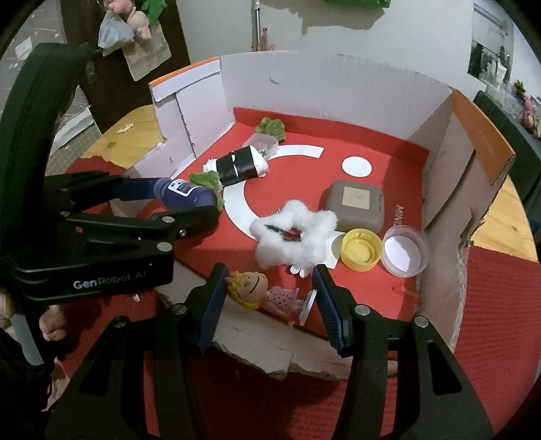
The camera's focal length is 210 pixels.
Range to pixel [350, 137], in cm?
about 20.7 centimetres
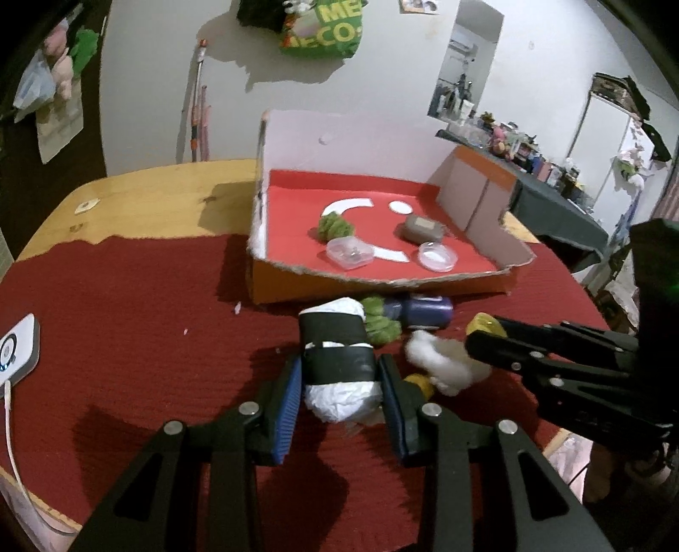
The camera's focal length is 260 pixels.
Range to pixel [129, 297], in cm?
about 16.4 centimetres
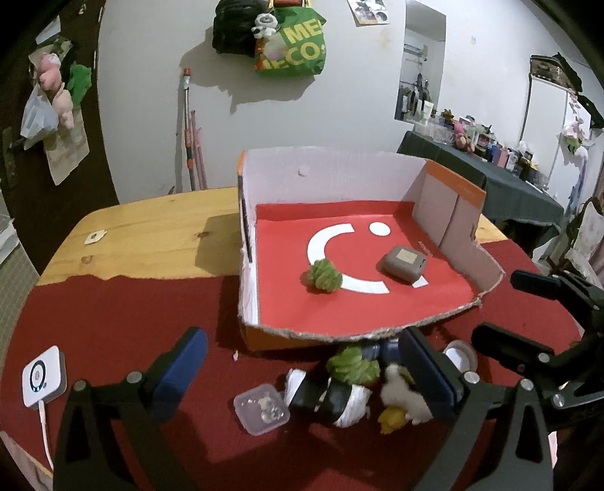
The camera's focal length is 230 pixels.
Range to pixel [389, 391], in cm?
about 13.6 centimetres
